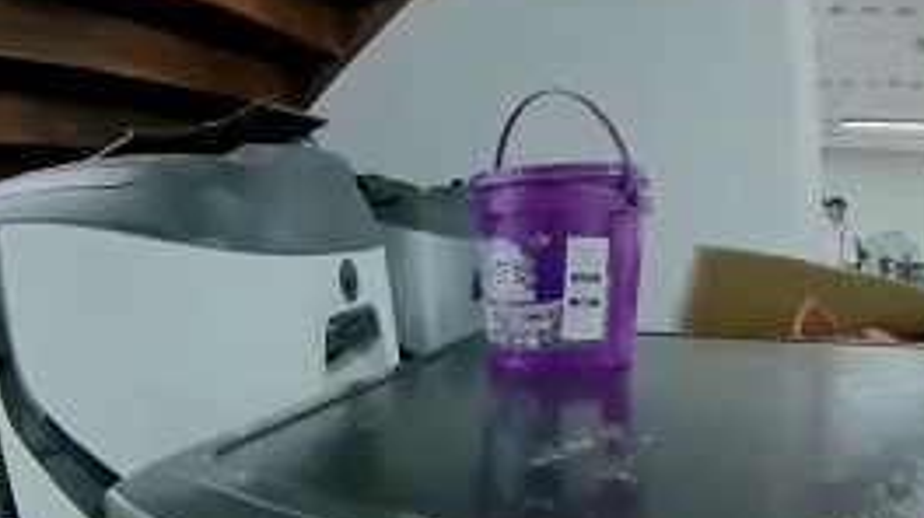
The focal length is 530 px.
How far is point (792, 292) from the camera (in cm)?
91.1
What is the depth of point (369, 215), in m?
0.743
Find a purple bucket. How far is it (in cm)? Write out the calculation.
Location: (558, 229)
Opposite edges: (480, 235), (638, 223)
Span in the image = √((638 - 480)² + (235 - 223)²) = 158 px
Physical span ≈ 13.2 cm
Distance from the camera = focal length × physical span / span in the image = 530 × 13.2 / 158 = 44.3 cm
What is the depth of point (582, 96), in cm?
141.0
